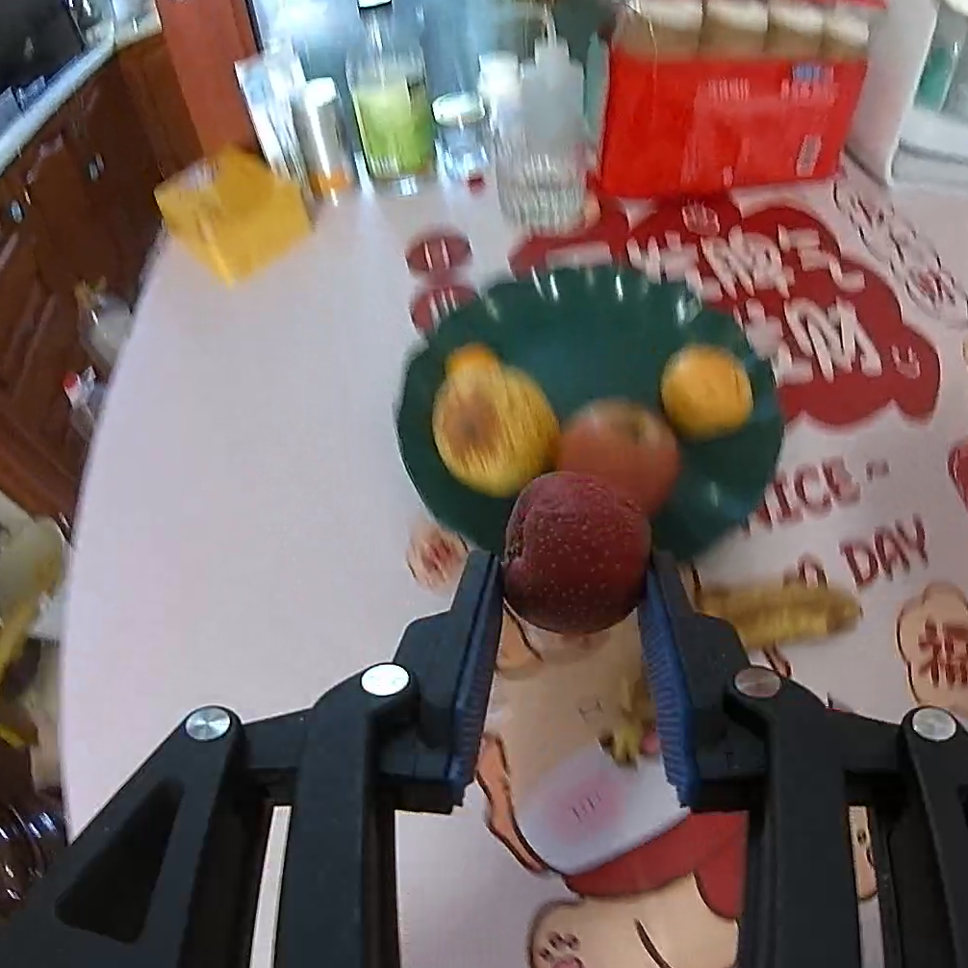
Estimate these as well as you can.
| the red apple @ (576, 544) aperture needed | 3 centimeters |
